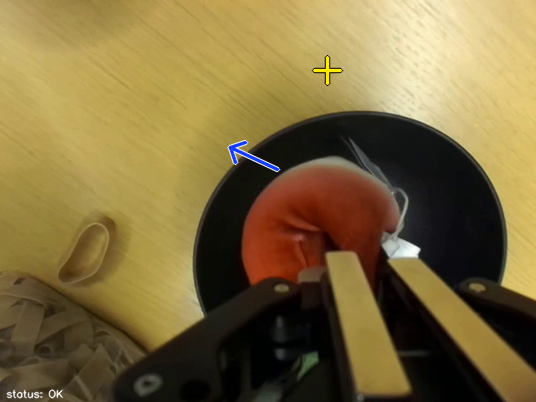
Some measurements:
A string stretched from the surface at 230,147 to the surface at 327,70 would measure 3.1 in.
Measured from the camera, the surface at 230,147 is 10.5 in away.
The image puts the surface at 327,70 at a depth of 9.8 in.
